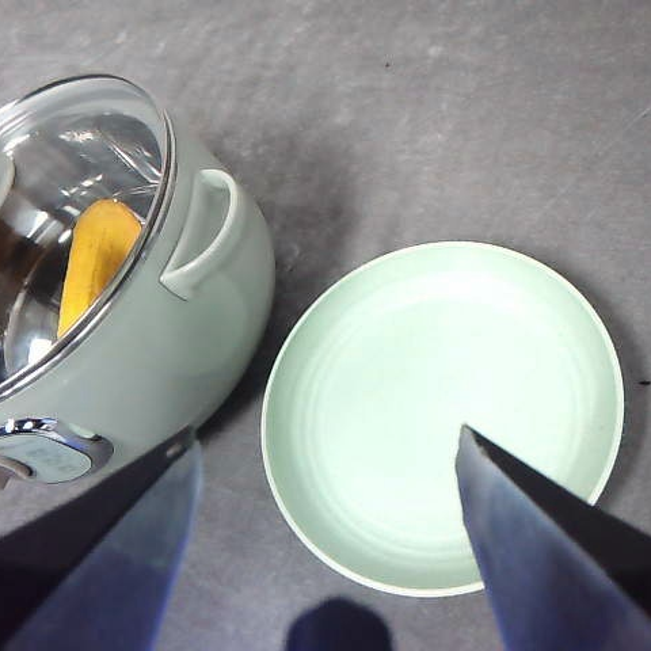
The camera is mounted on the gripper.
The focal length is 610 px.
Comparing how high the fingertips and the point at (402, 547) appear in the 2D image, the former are higher.
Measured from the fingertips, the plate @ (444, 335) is 0.245m away.
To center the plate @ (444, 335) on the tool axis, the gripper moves 0.070m right and 0.067m down.
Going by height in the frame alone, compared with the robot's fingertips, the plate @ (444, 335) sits higher.
